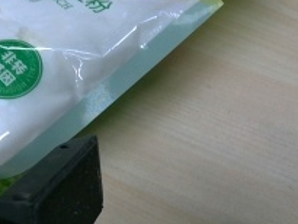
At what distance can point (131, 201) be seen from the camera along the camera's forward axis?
0.146 metres

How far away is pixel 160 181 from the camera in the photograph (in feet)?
0.484

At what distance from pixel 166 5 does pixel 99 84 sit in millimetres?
51

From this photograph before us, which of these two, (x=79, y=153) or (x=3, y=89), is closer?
(x=79, y=153)

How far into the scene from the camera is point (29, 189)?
0.068 metres

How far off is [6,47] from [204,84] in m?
0.091

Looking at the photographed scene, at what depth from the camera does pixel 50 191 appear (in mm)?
69

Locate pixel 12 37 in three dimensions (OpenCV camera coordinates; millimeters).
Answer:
(-57, -31, 146)

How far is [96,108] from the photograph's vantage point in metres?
0.142

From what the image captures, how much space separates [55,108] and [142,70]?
1.58 inches

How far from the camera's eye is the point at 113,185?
0.150 metres

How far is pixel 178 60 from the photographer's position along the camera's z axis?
6.88 inches

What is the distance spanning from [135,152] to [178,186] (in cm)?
2.7

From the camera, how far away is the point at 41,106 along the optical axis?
13.6 cm

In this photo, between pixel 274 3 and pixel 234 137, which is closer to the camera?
pixel 234 137

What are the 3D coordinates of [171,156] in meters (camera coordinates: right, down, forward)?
(0.011, 0.021, 0.152)

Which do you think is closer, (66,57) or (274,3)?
(66,57)
